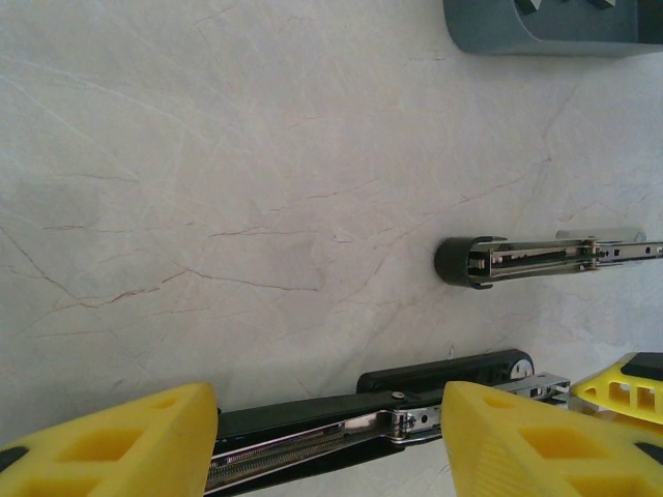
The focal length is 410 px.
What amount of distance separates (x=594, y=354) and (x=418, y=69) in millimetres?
298

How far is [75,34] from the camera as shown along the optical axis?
0.13 m

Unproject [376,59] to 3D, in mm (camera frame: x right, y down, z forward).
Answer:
(25, -93, 197)

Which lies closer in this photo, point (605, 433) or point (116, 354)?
point (605, 433)

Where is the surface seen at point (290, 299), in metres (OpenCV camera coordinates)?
(-0.015, 0.022, 0.179)

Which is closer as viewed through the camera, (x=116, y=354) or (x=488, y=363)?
(x=116, y=354)

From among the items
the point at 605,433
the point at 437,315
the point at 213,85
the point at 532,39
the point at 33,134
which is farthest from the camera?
the point at 437,315

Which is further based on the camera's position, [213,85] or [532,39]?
[532,39]

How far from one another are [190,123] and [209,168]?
1.7 centimetres

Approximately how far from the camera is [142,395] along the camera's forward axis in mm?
147

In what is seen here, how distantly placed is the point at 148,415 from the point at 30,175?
0.10 meters

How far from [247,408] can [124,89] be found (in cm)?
13.1

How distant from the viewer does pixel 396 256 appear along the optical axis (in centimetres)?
21.2

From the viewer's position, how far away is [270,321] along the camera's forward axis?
0.17 m

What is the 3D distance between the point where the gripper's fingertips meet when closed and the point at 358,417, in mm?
91

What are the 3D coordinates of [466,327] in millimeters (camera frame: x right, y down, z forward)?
(87, 48, 249)

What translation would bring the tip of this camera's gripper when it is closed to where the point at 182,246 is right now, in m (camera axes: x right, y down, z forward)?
(-0.054, -0.036, 0.059)

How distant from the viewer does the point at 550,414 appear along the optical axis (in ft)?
0.24

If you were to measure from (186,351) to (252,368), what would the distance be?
2.9 centimetres

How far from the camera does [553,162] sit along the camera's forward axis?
294 millimetres

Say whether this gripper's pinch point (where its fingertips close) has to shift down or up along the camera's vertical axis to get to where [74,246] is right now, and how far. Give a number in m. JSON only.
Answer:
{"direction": "up", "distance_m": 0.036}

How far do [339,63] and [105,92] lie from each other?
100mm

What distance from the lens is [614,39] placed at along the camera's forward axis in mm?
329

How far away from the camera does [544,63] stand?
278mm

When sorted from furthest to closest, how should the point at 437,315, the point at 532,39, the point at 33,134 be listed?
the point at 437,315 > the point at 532,39 > the point at 33,134

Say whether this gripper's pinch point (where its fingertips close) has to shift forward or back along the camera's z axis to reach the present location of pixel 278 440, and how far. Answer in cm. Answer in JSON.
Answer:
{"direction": "forward", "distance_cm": 5.6}

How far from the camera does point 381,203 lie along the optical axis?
0.20 m
